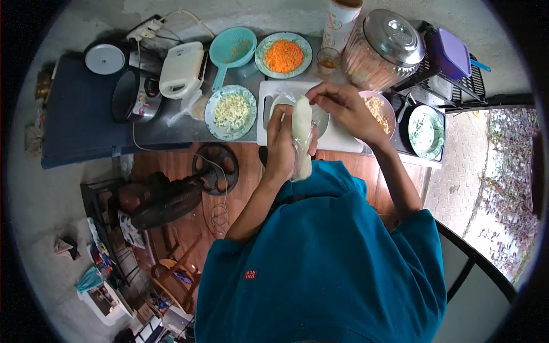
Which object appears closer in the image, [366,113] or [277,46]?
[366,113]

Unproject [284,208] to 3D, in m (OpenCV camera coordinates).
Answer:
(0.020, 0.079, 0.401)

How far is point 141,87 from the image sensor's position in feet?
1.635

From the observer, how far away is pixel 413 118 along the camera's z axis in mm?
498

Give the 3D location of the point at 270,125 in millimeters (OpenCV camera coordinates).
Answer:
(-9, -79, 277)

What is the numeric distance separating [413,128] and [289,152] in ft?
1.904

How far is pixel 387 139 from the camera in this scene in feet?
0.752

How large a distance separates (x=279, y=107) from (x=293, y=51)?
1.478 feet

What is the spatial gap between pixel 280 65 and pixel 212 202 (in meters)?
1.371

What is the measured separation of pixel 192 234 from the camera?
65.84 inches

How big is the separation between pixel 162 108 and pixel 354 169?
1.395 m

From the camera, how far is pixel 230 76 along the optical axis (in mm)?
664

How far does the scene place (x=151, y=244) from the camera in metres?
1.369

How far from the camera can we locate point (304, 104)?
21.9cm

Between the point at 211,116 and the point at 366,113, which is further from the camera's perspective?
the point at 211,116

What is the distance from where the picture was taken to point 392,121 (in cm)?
51.6

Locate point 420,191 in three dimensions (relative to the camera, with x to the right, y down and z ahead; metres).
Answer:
(1.472, 0.176, 1.331)

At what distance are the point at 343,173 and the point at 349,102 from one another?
298 millimetres

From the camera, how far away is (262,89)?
1.988 feet

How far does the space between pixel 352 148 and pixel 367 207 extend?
1.367 ft
